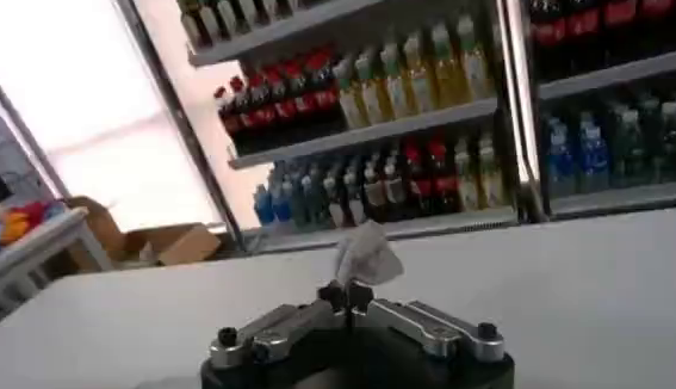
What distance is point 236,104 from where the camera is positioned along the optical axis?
1.313m

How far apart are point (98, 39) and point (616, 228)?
7.866 ft

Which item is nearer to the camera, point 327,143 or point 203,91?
point 327,143

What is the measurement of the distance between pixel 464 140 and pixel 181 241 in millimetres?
1595

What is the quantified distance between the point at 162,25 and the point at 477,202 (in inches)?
66.39

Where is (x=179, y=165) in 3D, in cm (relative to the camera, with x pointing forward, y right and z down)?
(229.0, -92.2, -16.8)

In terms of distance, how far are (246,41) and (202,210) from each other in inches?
56.82

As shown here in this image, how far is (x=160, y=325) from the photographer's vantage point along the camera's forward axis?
0.468 m

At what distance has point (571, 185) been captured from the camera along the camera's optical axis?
1058mm

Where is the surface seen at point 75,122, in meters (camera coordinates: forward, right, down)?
(2.346, -1.569, -0.430)

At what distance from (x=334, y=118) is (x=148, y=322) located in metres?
0.907

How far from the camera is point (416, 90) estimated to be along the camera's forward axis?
1.108m

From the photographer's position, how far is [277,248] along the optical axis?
1.403 metres

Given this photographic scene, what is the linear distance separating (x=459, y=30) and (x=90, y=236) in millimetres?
1264

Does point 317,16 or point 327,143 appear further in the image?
point 327,143

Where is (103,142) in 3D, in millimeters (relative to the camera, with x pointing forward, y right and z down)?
(2357, -1411, -310)

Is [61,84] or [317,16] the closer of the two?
[317,16]

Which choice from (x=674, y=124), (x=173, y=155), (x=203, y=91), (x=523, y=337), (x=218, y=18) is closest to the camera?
(x=523, y=337)

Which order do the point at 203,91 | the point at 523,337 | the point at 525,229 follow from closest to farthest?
the point at 523,337, the point at 525,229, the point at 203,91

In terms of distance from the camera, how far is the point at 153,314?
1.629 ft

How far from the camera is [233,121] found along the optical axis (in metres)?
1.336

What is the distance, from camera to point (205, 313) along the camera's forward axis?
0.460 meters

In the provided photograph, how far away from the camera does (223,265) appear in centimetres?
55.3
